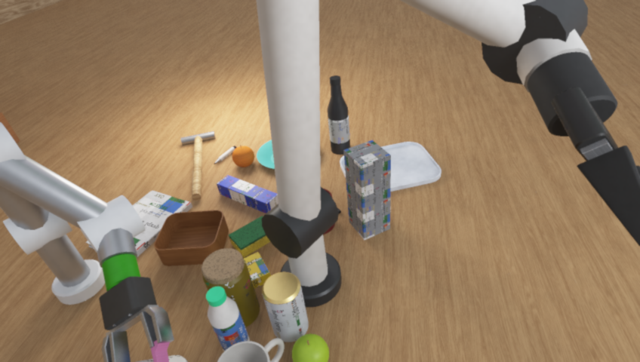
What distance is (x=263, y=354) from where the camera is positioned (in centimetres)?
62.9

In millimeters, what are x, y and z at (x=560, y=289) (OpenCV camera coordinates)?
(453, 204, 739)

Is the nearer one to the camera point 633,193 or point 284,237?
point 633,193

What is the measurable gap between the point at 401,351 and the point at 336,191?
0.460 meters

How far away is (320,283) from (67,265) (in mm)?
512

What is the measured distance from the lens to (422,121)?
1283 millimetres

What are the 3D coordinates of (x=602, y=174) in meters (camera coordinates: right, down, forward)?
(0.262, -0.006, 0.363)

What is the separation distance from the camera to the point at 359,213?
2.809ft

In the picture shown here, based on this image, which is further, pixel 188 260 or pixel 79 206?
pixel 188 260

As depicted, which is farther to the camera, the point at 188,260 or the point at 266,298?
the point at 188,260

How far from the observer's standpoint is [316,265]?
0.732m

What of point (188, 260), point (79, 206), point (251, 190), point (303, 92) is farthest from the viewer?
point (251, 190)

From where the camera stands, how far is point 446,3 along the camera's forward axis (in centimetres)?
43.3

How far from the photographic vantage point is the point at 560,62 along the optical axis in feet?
1.404

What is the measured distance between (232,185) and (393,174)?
1.432ft

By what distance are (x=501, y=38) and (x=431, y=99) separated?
96.4 centimetres

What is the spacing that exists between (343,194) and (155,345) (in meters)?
0.584

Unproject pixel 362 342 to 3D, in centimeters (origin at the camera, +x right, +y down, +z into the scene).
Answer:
(7.5, 28.6, 69.3)

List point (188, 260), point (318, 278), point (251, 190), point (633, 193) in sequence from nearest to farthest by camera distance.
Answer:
point (633, 193), point (318, 278), point (188, 260), point (251, 190)

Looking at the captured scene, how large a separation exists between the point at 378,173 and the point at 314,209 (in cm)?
20.5

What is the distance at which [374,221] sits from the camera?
870mm

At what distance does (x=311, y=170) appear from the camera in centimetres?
58.9

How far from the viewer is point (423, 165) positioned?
1.087 meters
